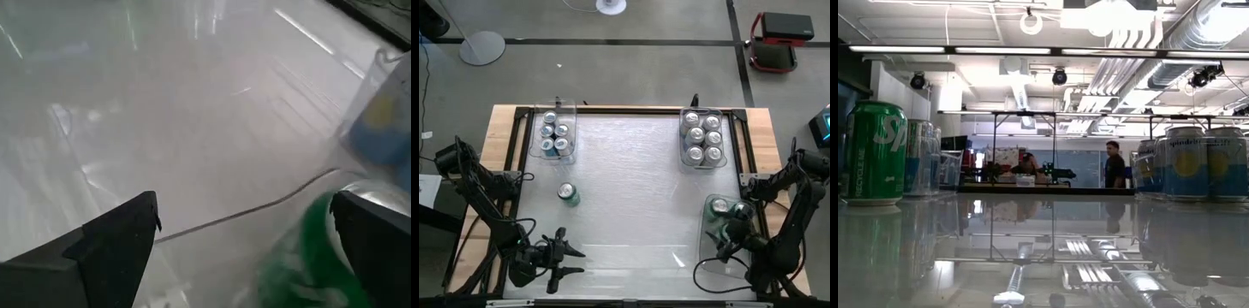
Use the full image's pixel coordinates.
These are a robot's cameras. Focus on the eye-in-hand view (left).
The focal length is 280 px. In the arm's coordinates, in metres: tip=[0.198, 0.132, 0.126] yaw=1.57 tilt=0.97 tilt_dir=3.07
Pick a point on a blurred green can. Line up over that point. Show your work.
Blurred green can: at (311, 256)
Spot straight below the gripper: (215, 278)
Error right in the image ≈ 0.038 m
Error up in the image ≈ -0.010 m, ignoring height (the point only appears above the landing spot because of the viewpoint)
Image right, in the arm's axes = (cos(yaw), sin(yaw)) = (cos(1.57), sin(1.57)) = (0.001, 1.000)
Image up, in the arm's axes = (-sin(yaw), cos(yaw)) = (-1.000, 0.001)
Move = error right × image right + error up × image up = 0.038 × (0.001, 1.000) + (-0.010) × (-1.000, 0.001) = (0.010, 0.038) m
New position = tip + move = (0.198, 0.132) + (0.010, 0.038) = (0.208, 0.170) m
Length of the move = √(0.010² + 0.038²) = 0.039 m
Lined up before moving (within 0.02 m)? 0.039 ≥ 0.02, so no
